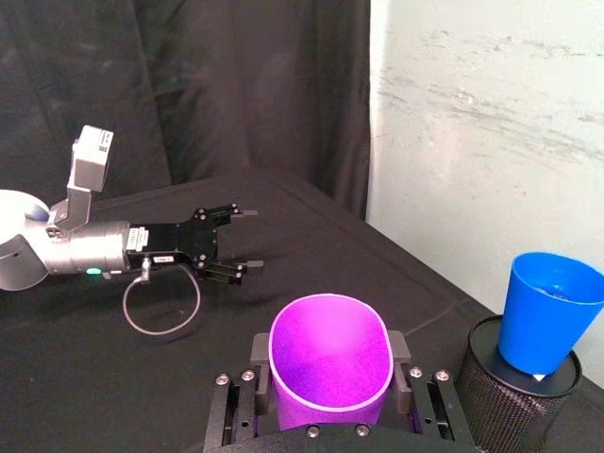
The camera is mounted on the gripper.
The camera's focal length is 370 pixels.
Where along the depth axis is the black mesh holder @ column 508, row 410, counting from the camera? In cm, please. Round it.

approximately 29 centimeters

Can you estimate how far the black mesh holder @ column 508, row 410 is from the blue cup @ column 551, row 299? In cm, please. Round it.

approximately 11 centimeters

